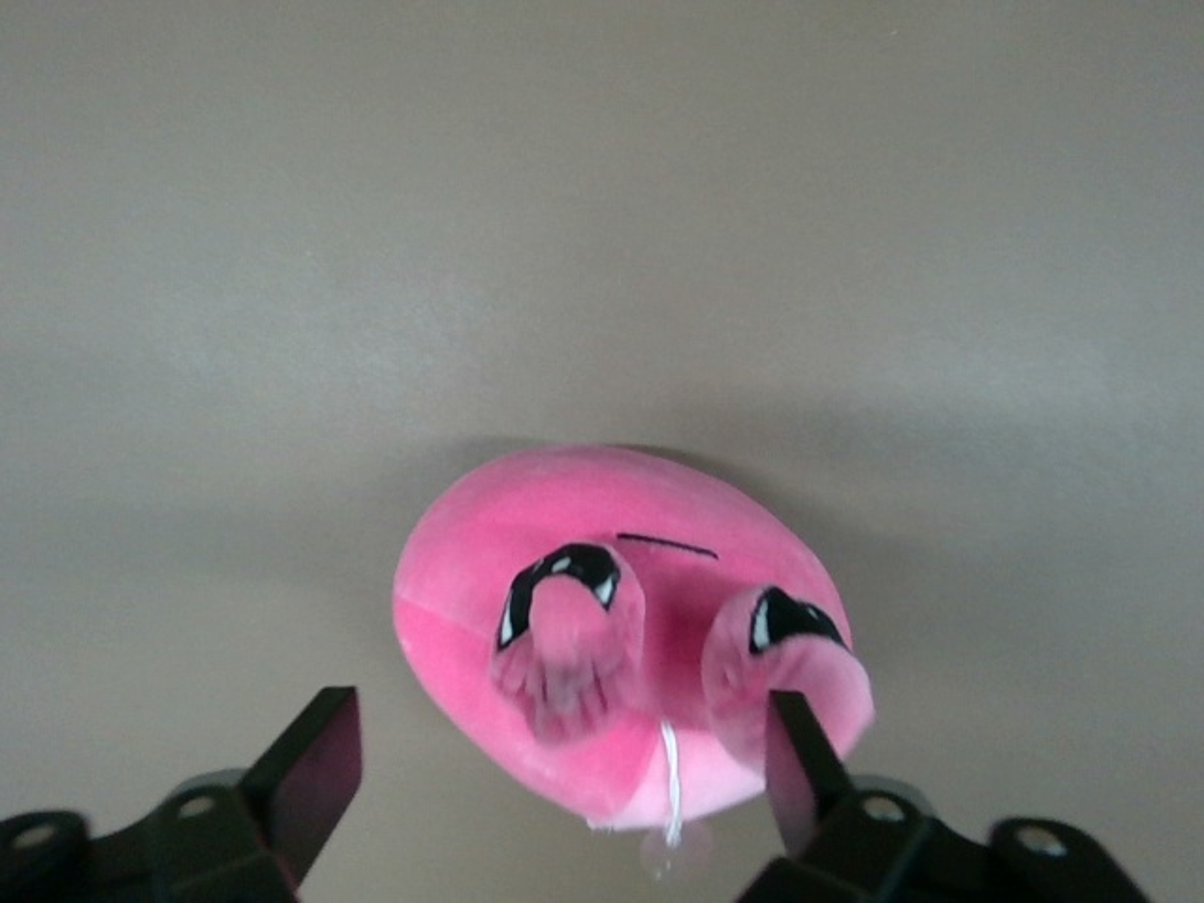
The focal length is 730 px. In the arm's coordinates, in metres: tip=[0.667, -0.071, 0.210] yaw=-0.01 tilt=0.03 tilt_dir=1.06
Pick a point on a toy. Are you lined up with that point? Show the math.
Toy: at (604, 610)
Spot straight below the gripper: (568, 677)
Error right in the image ~ 0.011 m
Error up in the image ~ 0.016 m
Image right, in the arm's axes = (cos(yaw), sin(yaw)) = (cos(-0.01), sin(-0.01)) = (1.000, -0.010)
Image up, in the arm's axes = (-sin(yaw), cos(yaw)) = (0.010, 1.000)
Move = error right * image right + error up * image up = 0.011 * (1.000, -0.010) + 0.016 * (0.010, 1.000) = (0.011, 0.016) m
Target = tip + move = (0.667, -0.071) + (0.011, 0.016) = (0.678, -0.055) m
Distance to move = sqrt(0.011**2 + 0.016**2) = 0.019 m
Lined up (within 0.02 m)? 0.019 < 0.02, so yes
